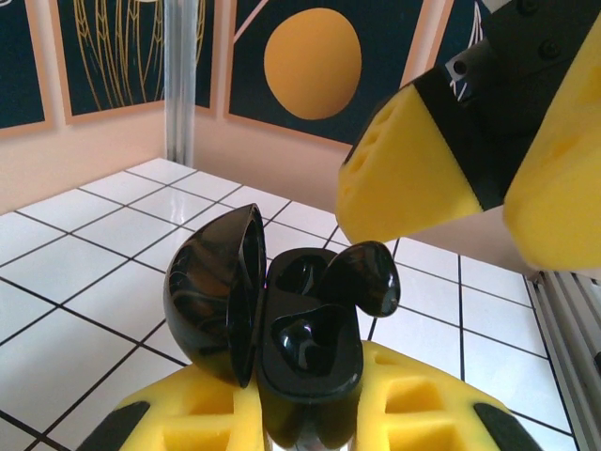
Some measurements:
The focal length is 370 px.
Q1. Could you work out the distance between the black charging case at 305,352 and pixel 25,386? Give it in m. Reply in plain English.
A1. The black charging case at 305,352 and pixel 25,386 sit about 0.325 m from each other.

Q2. What's the camera depth reading for pixel 83,237? Give it in m. Reply in plain English.
A2. In camera coordinates, pixel 83,237 has a depth of 0.480 m.

Q3. Guess how far the black charging case at 305,352 is from the lens. Give it in m. Reply in plain English.
A3. In camera coordinates, the black charging case at 305,352 has a depth of 0.078 m.

Q4. is the camera less than 0.4 m away from pixel 70,208
Answer yes or no.
A4. no

Q5. In the actual world, pixel 128,388 is how far from pixel 368,125? Give it in m. Reply in plain English.
A5. The distance of pixel 128,388 from pixel 368,125 is about 0.292 m.

Q6. I'm wondering how far pixel 562,330 is from pixel 510,90. Give it in m. Reply in plain English.
A6. The vector from pixel 510,90 to pixel 562,330 has a length of 0.483 m.

Q7. Give me the depth of pixel 128,388. Give it in m. Reply in plain English.
A7. Seen from the camera, pixel 128,388 lies at a depth of 0.309 m.

